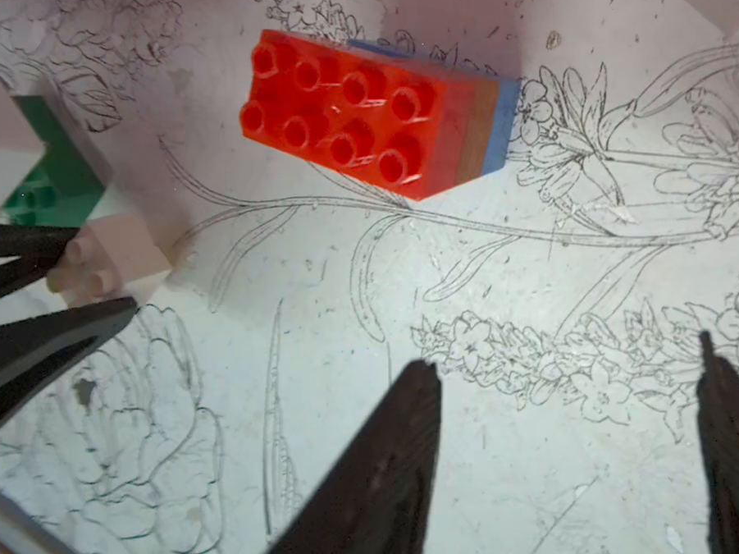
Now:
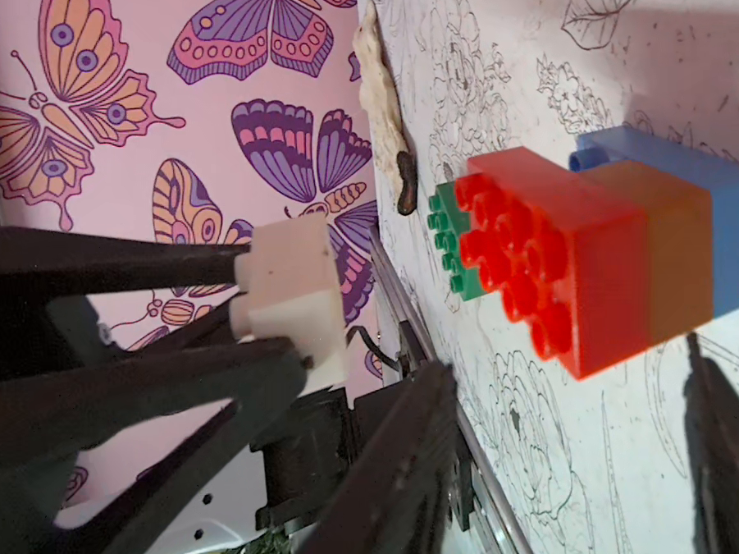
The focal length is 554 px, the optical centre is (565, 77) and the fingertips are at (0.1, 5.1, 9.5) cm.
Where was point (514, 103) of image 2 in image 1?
[199, 8]
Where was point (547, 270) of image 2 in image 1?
[419, 113]
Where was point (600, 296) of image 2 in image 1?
[440, 136]
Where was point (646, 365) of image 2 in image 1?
[356, 255]
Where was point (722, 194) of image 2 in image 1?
[502, 87]
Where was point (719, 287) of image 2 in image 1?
[488, 154]
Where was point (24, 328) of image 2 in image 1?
out of view
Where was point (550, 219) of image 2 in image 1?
[418, 76]
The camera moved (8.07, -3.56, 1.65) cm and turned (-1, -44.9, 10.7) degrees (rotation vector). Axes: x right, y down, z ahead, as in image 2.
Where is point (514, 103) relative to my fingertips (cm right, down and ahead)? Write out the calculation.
Match in image 1: (199, 8)
Lens distortion: small
Without the rotation = (199, 8) rotated by (1, 44.9, -10.7) degrees = (669, 29)
Shift in x = 669 - 514 = 155 px
Pixels from centre = 669 - 565 = 104 px
Depth = (focal length × move right - pixels from centre × move ahead) / shift = (554 × 8.07 - 104 × 1.65) / 155 = (4470.78 - 171.6) / 155 = 4299.18 / 155 = 27.7 cm
Right of the camera = (x - centre x) × depth / focal length = (514 - 565) × 27.7 / 554 = -2.6 cm
Down from the camera = (y - centre y) × depth / focal length = (103 - 77) × 27.7 / 554 = 1.3 cm
From the fingertips = (right, down, depth) - fingertips = (-2.6, 1.3, 27.7) - (0.1, 5.1, 9.5) = (-2.7, -3.8, 18.2) cm
Would closing now pinch that exact spot? no
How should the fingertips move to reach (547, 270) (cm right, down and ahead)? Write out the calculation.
Match in image 1: (419, 113)
Lens distortion: small
Without the rotation = (419, 113) rotated by (1, 44.9, -10.7) degrees = (894, 90)
Shift in x = 894 - 547 = 347 px
Pixels from centre = 894 - 565 = 329 px
Depth = (focal length × move right - pixels from centre × move ahead) / shift = (554 × 8.07 - 329 × 1.65) / 347 = (4470.78 - 542.85) / 347 = 3927.93 / 347 = 11.3 cm
Right of the camera ≈ -0.4 cm
Down from the camera ≈ 3.7 cm
From the fingertips = (right, down, depth) - fingertips = (-0.4, 3.7, 11.3) - (0.1, 5.1, 9.5) = (-0.5, -1.4, 1.8) cm
Would closing now pinch that exact spot? no
